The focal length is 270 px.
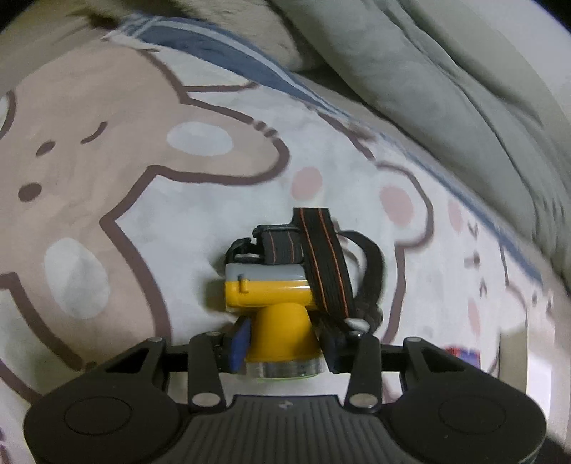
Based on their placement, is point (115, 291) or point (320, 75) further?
point (320, 75)

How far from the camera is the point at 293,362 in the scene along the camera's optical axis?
12.2 centimetres

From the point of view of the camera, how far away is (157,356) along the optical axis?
3.19 inches

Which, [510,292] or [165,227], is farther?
[510,292]

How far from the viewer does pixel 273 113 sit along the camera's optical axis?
26.6cm

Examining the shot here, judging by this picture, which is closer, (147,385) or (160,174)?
(147,385)

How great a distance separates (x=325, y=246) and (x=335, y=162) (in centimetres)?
15.4

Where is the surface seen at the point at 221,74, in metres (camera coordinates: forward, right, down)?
(0.265, -0.078, -0.229)

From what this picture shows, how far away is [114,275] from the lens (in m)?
0.156

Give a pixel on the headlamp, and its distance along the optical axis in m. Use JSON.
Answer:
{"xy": [268, 289], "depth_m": 0.132}

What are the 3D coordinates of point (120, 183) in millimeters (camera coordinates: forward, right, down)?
(181, -134, -62)

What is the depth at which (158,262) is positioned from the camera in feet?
0.568

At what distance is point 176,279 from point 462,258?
0.317m

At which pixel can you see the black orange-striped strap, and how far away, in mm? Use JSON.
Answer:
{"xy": [323, 257], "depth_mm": 145}

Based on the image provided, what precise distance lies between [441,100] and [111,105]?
20.40 inches

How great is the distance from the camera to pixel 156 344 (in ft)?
0.291

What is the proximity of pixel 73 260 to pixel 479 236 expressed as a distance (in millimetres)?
455

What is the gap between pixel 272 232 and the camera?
144mm

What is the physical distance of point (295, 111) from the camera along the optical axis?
0.906 feet
